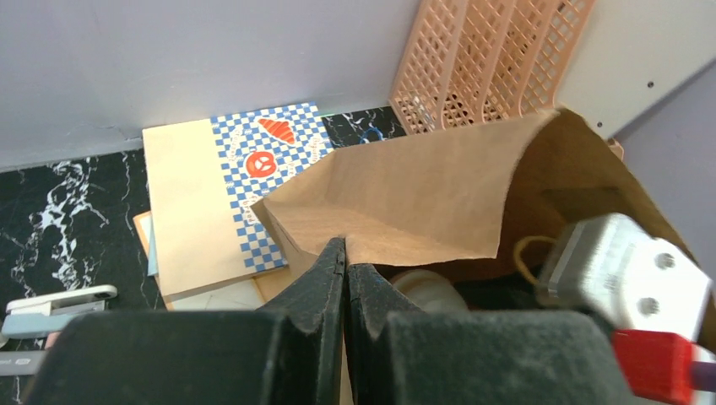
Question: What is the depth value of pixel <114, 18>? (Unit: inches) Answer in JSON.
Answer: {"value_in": 16.5}

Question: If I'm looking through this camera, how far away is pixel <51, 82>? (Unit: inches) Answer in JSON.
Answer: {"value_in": 17.8}

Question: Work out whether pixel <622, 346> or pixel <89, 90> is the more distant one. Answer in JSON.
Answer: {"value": "pixel <89, 90>"}

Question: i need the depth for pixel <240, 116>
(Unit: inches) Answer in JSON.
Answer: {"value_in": 23.6}

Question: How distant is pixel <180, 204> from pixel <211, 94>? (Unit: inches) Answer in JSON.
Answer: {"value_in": 7.0}

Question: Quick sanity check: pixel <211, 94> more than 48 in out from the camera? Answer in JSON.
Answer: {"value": false}

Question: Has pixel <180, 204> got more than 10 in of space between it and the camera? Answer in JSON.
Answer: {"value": true}

